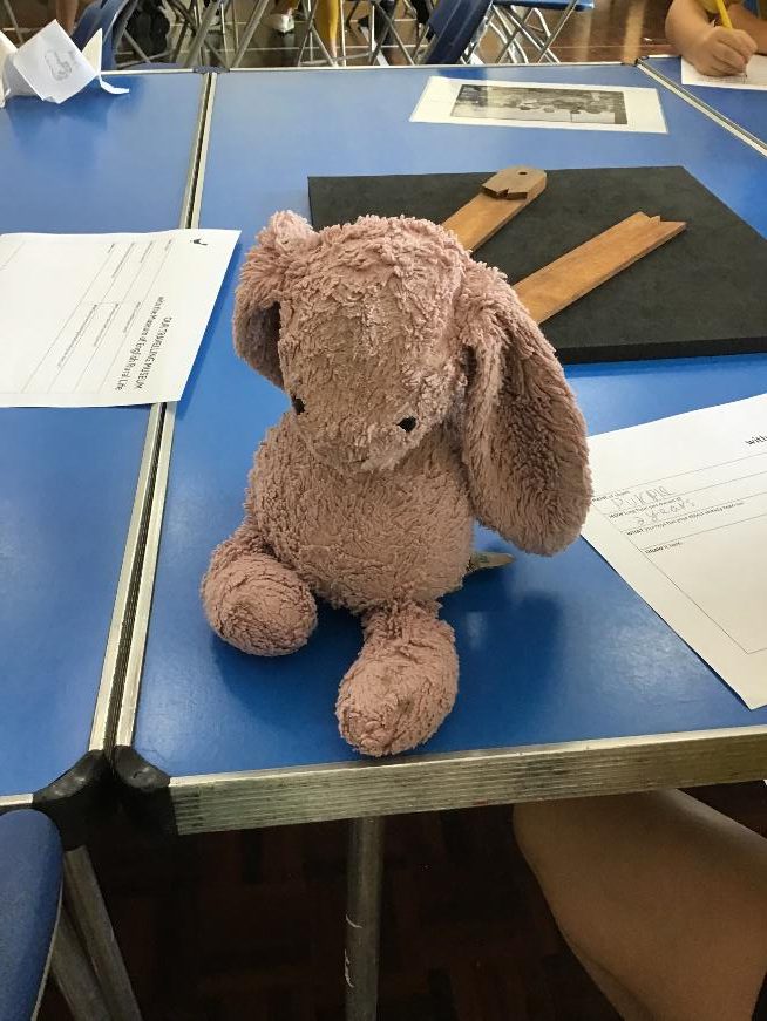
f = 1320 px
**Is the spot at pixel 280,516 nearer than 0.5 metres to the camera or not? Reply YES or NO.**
NO

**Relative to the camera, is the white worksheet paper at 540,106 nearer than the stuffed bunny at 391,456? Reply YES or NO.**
NO

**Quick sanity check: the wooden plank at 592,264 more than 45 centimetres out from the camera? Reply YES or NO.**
YES

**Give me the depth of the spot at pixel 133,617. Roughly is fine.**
72 centimetres

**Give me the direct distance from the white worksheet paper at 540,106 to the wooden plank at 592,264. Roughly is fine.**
57 centimetres

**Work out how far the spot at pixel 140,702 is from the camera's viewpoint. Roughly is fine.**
68 centimetres

